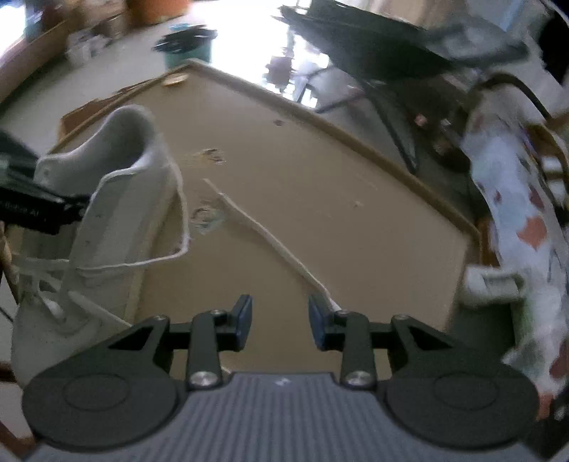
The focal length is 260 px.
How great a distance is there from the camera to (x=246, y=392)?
0.164 feet

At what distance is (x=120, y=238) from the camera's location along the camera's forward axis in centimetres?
14.6

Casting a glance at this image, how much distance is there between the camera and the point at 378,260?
23.3cm

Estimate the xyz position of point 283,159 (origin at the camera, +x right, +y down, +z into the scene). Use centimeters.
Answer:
(0.2, -8.3, 27.0)

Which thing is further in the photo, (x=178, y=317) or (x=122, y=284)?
(x=178, y=317)

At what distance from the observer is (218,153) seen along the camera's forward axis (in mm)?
262

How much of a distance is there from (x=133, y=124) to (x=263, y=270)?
155 mm

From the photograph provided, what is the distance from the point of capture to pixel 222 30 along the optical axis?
145.6 cm

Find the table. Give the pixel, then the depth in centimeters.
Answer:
(320, 185), 26.2 centimeters

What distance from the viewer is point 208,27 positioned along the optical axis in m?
0.85

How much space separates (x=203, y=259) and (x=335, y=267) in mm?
110

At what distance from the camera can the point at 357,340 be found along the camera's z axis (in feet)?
0.24

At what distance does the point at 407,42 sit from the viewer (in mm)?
537

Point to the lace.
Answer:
(270, 242)

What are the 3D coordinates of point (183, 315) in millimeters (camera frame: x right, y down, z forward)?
(-73, 57, 183)

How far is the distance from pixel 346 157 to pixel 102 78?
1.56 meters

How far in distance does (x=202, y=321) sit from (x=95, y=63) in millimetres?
1972

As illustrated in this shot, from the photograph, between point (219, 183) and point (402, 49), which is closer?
point (219, 183)

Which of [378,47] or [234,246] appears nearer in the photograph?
[234,246]
